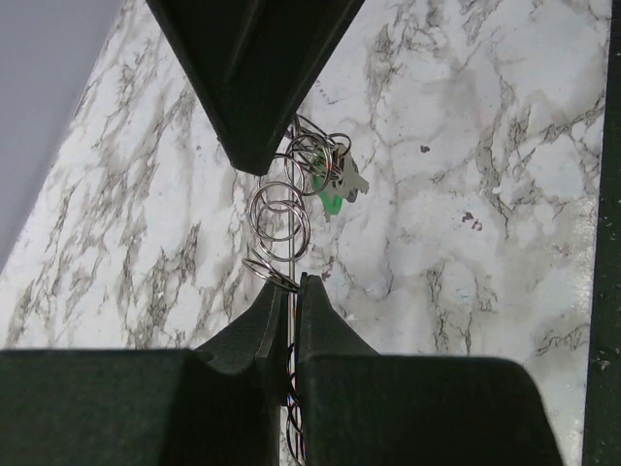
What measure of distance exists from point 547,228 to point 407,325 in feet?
0.445

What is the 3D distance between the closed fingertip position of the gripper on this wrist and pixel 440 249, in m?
0.211

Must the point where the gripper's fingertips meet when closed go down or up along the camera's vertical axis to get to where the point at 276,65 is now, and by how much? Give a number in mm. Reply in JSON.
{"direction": "up", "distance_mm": 73}

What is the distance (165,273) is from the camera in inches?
16.99

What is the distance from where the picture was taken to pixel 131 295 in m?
0.440

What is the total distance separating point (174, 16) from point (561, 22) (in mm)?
388

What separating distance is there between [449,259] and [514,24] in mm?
243

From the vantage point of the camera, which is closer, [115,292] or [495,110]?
[495,110]

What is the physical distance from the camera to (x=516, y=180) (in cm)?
31.9

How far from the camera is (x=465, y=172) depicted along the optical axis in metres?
0.338

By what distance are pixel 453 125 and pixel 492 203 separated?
0.086 metres

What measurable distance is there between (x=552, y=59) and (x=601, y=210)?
0.487 feet

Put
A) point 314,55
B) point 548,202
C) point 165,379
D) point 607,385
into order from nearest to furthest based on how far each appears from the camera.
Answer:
point 165,379, point 314,55, point 607,385, point 548,202

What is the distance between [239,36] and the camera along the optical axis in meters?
0.110

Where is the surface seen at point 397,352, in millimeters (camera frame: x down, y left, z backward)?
(95, -69, -312)

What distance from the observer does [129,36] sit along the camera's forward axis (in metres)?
0.621

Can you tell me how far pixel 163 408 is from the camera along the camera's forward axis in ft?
0.100

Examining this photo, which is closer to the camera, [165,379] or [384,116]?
[165,379]

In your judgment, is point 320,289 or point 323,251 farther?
point 323,251

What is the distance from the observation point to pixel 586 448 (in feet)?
0.822

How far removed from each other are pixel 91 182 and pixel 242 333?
0.549 meters

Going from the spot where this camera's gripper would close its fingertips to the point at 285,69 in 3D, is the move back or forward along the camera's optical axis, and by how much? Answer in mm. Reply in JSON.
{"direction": "back", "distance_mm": 28}

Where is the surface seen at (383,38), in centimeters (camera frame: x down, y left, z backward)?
(-22.1, -7.8, -41.9)

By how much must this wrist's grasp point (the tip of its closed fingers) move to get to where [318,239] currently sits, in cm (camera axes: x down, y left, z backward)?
(-1.7, -1.2, -22.2)

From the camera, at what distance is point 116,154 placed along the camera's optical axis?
0.534 metres

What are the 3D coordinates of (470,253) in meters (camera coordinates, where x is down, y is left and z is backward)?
(0.013, -0.130, -0.315)

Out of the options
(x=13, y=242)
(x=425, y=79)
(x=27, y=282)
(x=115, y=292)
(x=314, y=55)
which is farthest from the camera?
(x=13, y=242)
